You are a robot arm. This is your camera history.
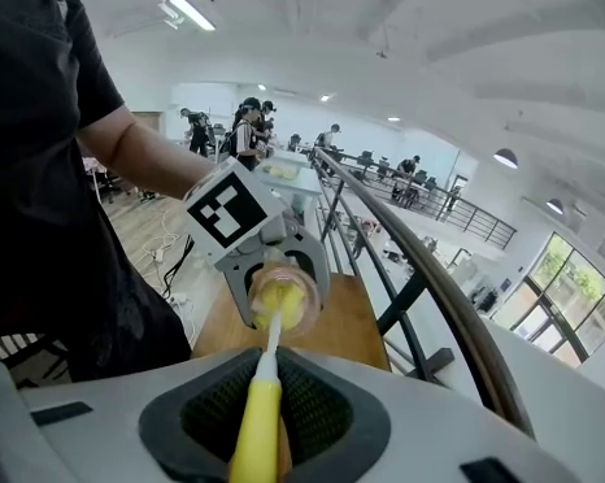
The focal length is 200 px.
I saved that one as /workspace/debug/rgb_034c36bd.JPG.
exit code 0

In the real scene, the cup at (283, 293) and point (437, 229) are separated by 6301 mm, point to point.
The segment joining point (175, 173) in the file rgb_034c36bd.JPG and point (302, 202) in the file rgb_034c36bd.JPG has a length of 3231 mm.
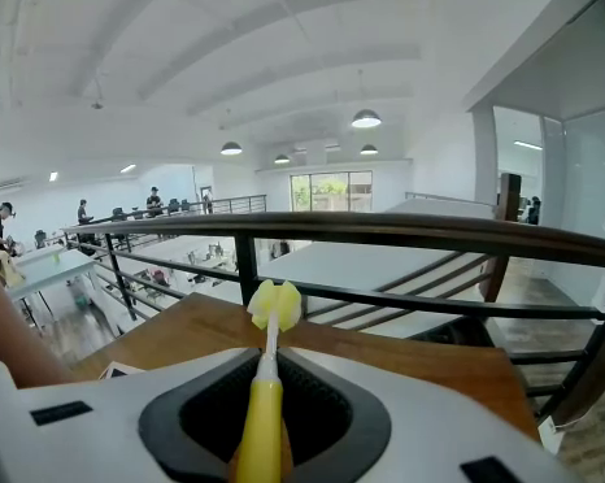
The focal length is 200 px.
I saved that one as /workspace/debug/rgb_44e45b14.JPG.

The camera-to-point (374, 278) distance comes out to 2065 mm.
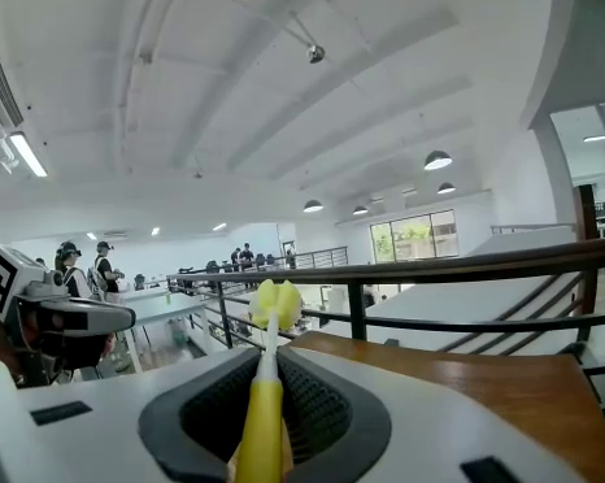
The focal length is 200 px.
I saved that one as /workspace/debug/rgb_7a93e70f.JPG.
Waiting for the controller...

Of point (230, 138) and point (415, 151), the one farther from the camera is point (415, 151).
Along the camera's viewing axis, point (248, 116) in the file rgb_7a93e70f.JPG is 3342 mm out.
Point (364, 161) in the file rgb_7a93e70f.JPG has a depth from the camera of 5543 mm.
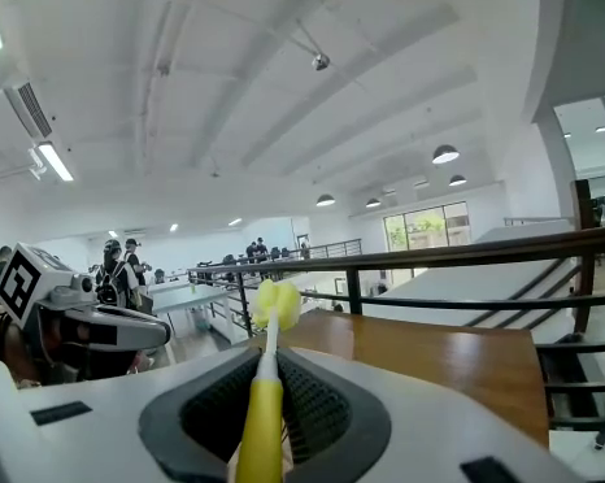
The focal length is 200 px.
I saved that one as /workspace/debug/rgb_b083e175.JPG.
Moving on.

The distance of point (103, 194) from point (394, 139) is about 7546 mm.
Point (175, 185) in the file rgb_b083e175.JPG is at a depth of 4197 mm.
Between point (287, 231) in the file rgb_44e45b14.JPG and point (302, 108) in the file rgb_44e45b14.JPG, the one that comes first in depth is point (287, 231) in the file rgb_44e45b14.JPG.
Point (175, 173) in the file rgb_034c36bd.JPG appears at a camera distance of 251 mm.
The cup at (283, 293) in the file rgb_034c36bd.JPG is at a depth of 192 mm.
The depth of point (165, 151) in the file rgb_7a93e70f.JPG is 3336 mm.
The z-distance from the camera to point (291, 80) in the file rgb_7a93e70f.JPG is 2752 mm.
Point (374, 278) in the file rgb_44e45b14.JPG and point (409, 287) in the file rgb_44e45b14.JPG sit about 382 mm from each other.
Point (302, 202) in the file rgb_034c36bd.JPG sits 3426 mm from the camera.
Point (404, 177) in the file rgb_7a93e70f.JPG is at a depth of 6016 mm.
